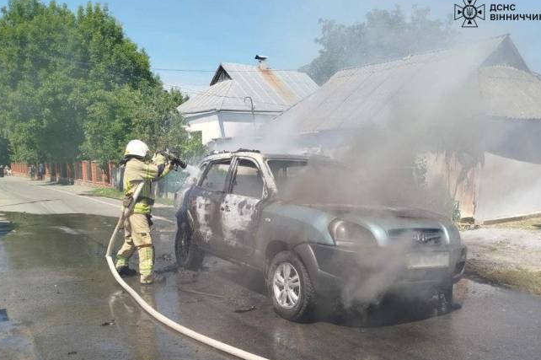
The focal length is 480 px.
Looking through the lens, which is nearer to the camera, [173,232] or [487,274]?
[487,274]

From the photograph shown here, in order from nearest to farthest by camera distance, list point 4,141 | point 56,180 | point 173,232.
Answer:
point 173,232, point 56,180, point 4,141

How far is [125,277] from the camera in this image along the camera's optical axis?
6515 mm

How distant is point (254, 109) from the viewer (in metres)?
31.4

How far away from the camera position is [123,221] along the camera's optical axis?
649cm

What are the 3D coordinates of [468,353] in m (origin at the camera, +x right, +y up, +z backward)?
(1.65, -1.45, -4.00)

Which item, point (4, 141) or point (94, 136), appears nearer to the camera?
point (94, 136)

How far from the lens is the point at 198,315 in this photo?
4.96 meters

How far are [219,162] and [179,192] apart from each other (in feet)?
3.64

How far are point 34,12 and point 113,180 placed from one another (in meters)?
15.5

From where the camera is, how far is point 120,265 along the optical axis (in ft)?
21.7

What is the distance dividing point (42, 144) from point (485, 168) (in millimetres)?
30166

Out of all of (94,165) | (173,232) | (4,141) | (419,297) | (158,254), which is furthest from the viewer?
(4,141)

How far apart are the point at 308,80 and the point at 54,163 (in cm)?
2501

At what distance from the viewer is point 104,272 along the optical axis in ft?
22.6

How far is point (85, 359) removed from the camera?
3.84m

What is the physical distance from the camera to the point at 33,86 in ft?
101

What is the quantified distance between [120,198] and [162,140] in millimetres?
4368

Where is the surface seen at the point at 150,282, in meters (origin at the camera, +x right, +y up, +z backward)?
(-1.54, -1.30, -6.14)

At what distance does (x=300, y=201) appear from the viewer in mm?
4976

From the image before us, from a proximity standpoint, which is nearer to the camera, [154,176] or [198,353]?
[198,353]

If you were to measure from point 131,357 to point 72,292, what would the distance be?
7.73 ft

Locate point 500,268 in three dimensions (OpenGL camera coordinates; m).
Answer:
(3.48, -1.34, -7.26)
